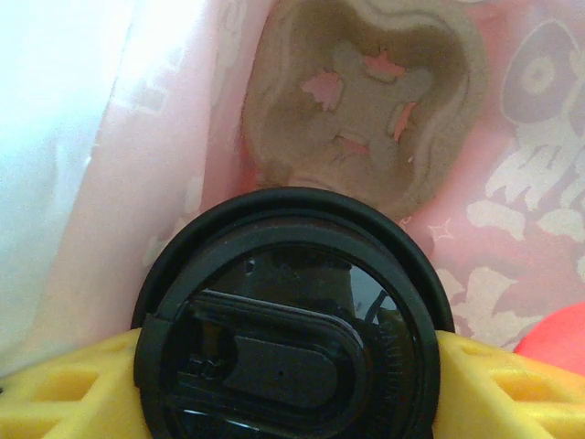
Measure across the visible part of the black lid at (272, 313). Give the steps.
Real size ≈ 8.0 cm
Endpoints: (135, 313), (450, 313)
Size in pixels = 450 − 135 = 315 px
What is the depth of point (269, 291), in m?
0.080
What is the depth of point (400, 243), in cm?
9.0
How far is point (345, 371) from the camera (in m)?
0.076
